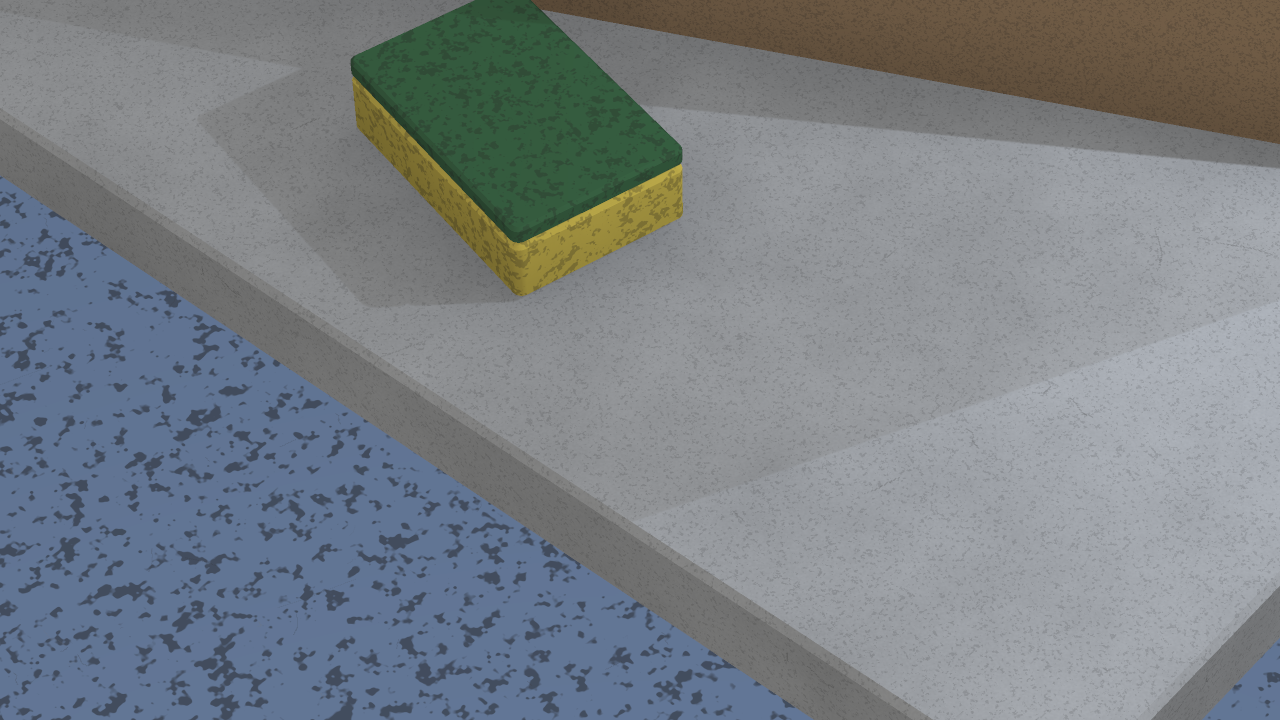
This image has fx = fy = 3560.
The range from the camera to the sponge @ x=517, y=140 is 97 cm.
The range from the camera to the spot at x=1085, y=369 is 95 cm.
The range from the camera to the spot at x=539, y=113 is 98 cm.
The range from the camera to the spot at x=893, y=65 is 103 cm.
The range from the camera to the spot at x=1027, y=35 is 101 cm.
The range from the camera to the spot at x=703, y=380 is 95 cm.
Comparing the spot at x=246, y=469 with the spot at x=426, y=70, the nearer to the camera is the spot at x=426, y=70.
